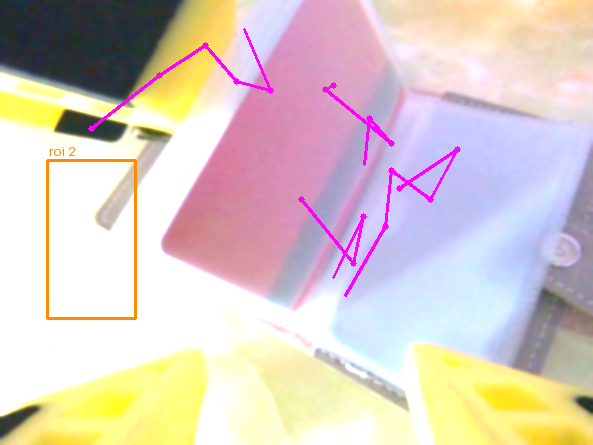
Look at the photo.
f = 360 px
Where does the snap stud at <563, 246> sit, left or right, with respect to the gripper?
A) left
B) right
B) right
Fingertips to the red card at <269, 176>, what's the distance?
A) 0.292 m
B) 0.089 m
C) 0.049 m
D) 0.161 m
C) 0.049 m
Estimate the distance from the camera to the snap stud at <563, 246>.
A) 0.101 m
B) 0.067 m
A) 0.101 m
